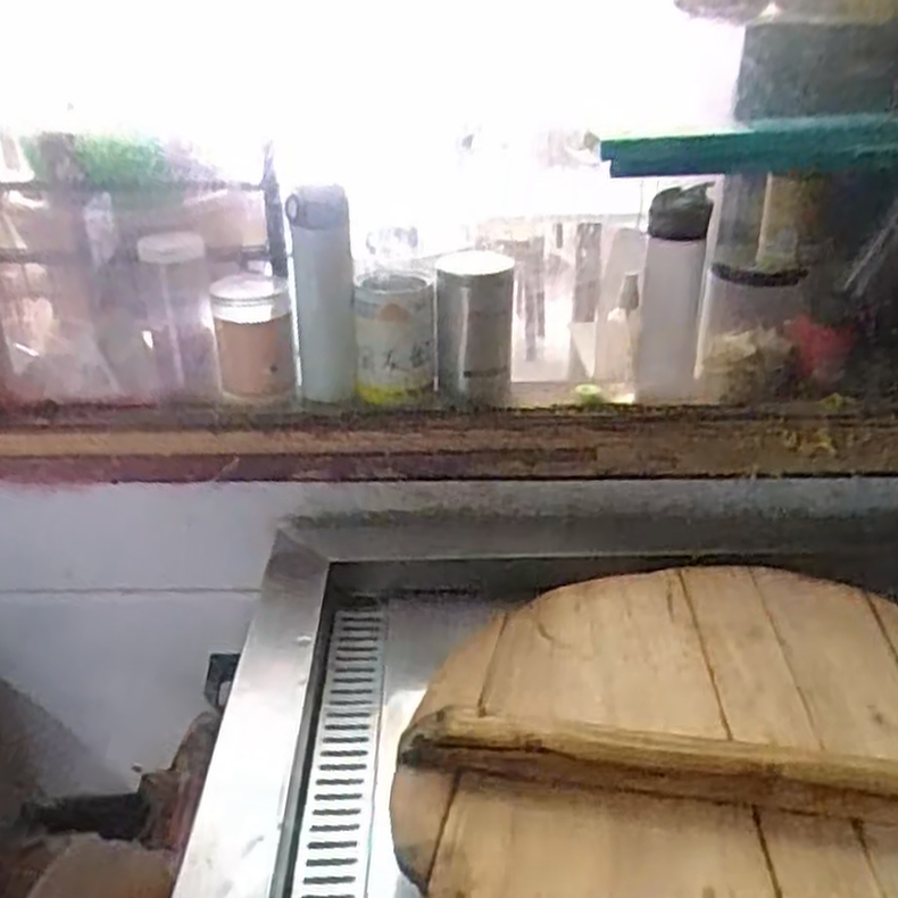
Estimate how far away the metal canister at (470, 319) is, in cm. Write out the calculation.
Edges: (474, 250), (474, 405)
Physical span ≈ 16.7 cm
Span in the image = 405 - 250 = 155 px
Focal length ≈ 910 px
Distance from the camera = focal length · physical span / span in the image = 910 · 16.7 / 155 = 98.0 cm
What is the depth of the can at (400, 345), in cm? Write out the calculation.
Edges: (394, 269), (396, 404)
Physical span ≈ 14.7 cm
Span in the image = √((396 - 394)² + (404 - 269)²) = 135 px
Distance from the camera = focal length · physical span / span in the image = 910 · 14.7 / 135 = 99.1 cm
